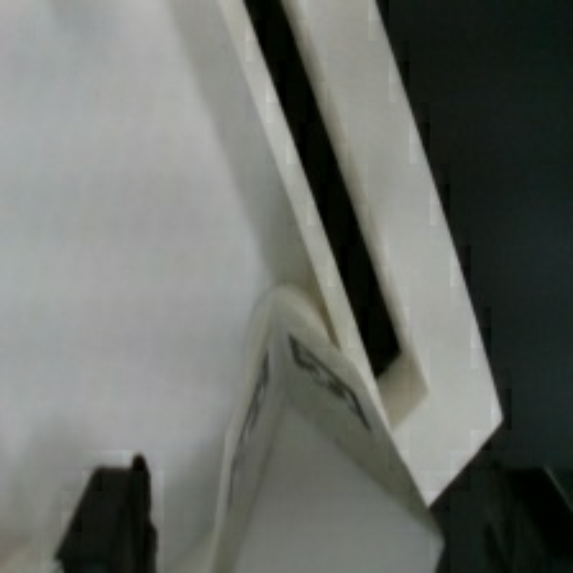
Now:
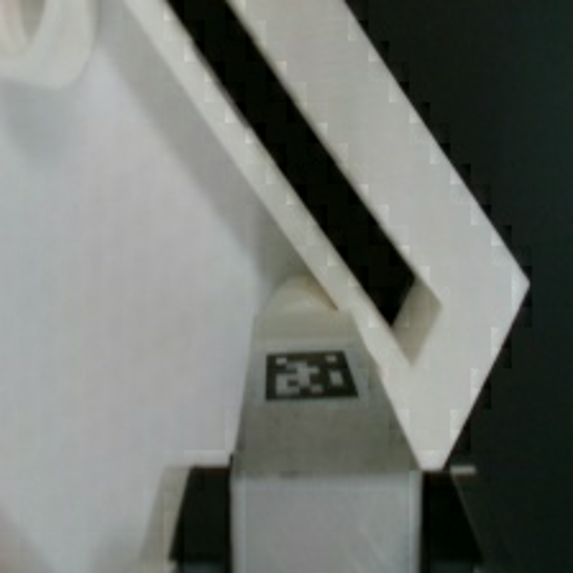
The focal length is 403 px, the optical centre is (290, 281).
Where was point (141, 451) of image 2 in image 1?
[114, 363]
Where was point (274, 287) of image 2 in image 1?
[276, 284]
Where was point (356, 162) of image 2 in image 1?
[382, 217]
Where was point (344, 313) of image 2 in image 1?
[344, 345]
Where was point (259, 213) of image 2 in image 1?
[276, 207]
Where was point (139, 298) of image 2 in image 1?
[144, 213]
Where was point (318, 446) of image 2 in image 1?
[345, 447]
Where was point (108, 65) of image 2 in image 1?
out of view
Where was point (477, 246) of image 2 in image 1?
[468, 356]
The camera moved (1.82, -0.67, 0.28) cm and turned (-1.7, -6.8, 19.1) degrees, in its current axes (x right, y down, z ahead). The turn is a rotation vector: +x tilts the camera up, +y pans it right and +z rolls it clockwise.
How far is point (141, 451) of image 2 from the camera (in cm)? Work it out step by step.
In image 1: (114, 363)
Lens distortion: small, but non-square pixels can throw off triangulation
Estimated depth ≈ 15.9 cm
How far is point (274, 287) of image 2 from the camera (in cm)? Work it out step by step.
In image 1: (276, 284)
Lens distortion: small
Corrected for the turn = (276, 284) rotated by (1.7, 6.8, -19.1) degrees = (323, 269)
Disparity in x = 323 − 274 = 49 px
Pixels from centre = 323 − 290 = 33 px
Depth = (focal length × move right − pixels from centre × move ahead) ÷ disparity = (403 × 1.82 − 33 × 0.28) ÷ 49 = (733.46 − 9.24) ÷ 49 = 724.22 ÷ 49 = 14.8 cm
